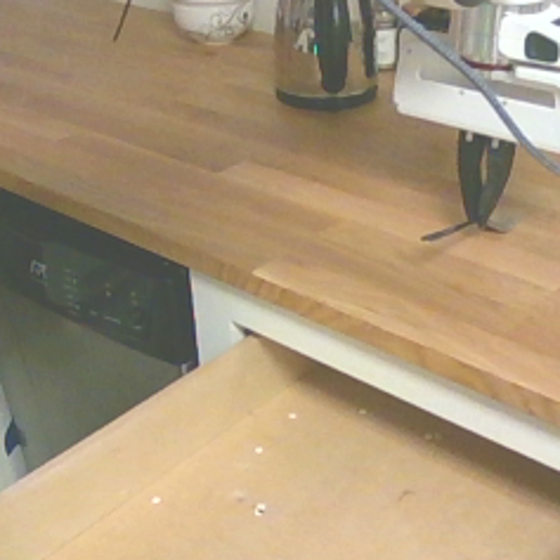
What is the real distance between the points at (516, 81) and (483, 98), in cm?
3.6
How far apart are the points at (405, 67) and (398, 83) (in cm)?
1.9
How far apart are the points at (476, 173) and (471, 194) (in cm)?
2.3
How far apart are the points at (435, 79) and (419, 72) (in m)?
0.019
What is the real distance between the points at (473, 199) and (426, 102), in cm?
10.3
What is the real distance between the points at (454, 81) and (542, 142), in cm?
10.2
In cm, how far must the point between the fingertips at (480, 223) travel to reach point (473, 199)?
3.0
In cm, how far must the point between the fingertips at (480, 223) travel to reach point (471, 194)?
3.5
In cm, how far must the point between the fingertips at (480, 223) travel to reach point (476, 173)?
5.6
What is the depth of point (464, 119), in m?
0.855
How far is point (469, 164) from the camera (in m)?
0.881
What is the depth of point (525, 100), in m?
0.809
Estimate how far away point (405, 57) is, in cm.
87.0
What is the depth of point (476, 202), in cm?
89.3
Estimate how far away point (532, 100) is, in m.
0.806
